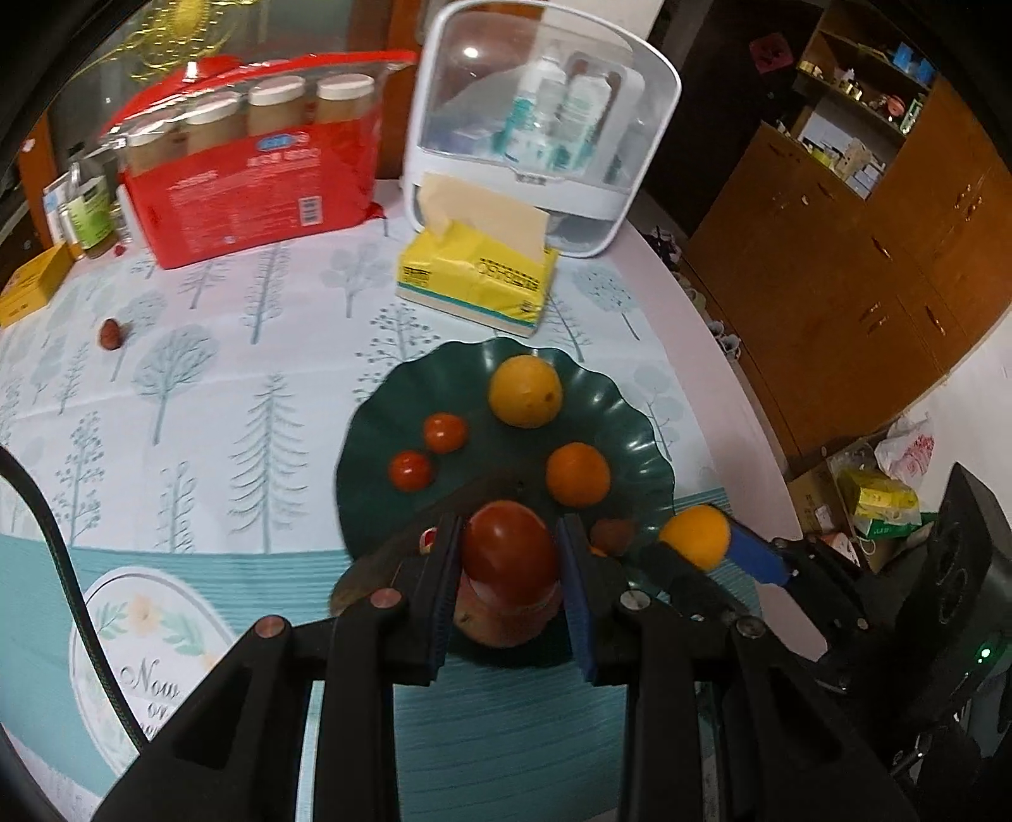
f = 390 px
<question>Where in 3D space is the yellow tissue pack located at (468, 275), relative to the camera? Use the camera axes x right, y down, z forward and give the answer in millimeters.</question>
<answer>-30, -131, 314</answer>
